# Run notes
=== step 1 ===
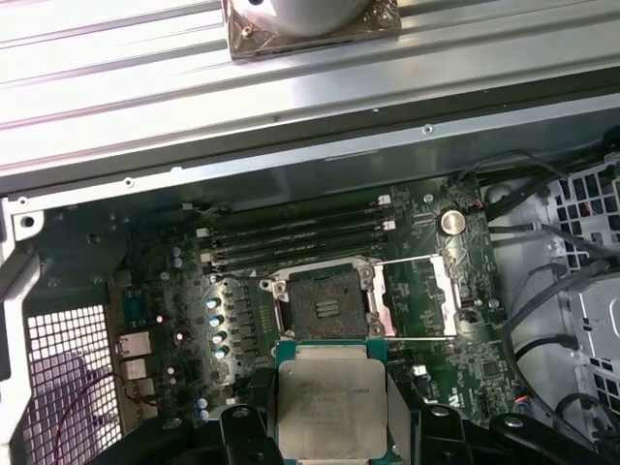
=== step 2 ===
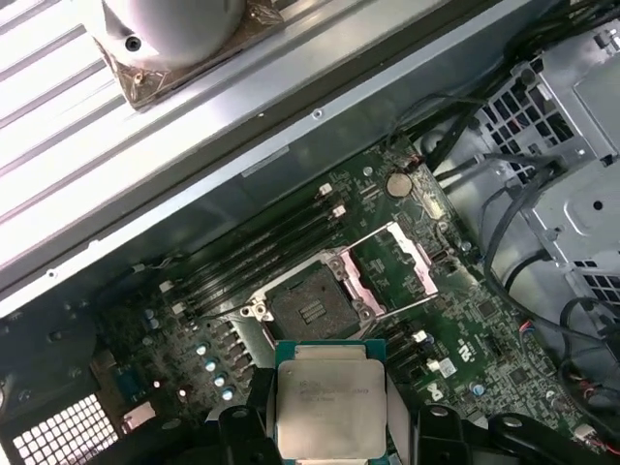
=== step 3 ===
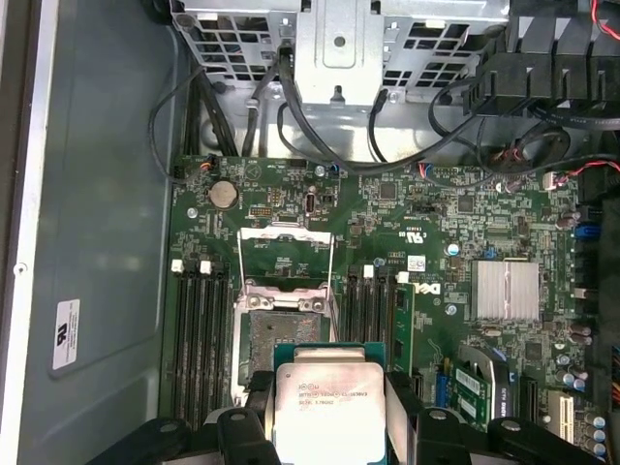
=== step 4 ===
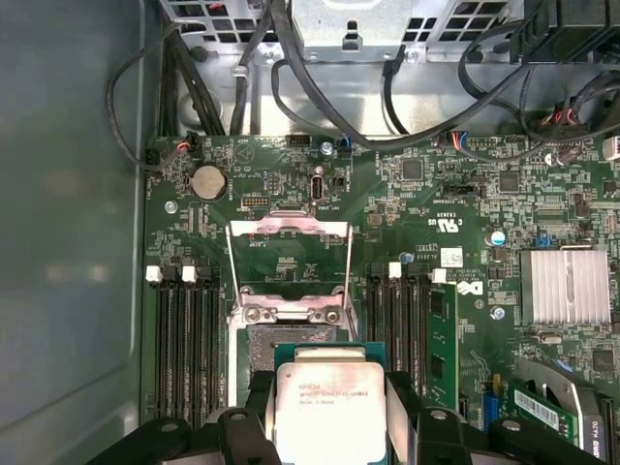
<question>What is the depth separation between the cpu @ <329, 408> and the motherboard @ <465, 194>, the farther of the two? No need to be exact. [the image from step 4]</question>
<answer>Approx. 8 centimetres.</answer>
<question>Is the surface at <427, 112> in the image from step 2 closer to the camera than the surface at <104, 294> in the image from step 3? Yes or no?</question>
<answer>No.</answer>
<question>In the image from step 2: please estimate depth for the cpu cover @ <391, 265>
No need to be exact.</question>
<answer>Approx. 31 centimetres.</answer>
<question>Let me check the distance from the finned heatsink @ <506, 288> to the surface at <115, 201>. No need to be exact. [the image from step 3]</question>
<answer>Approx. 26 centimetres.</answer>
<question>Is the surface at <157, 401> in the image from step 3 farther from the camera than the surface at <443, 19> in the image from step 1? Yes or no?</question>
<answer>No.</answer>
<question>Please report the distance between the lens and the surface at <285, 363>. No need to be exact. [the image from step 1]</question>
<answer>Approx. 15 centimetres.</answer>
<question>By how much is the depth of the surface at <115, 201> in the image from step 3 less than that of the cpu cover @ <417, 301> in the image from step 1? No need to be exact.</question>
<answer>10 centimetres.</answer>
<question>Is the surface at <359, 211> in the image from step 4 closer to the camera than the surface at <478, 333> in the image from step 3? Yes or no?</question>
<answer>Yes.</answer>
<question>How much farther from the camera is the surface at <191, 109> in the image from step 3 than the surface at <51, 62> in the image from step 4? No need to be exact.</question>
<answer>15 centimetres.</answer>
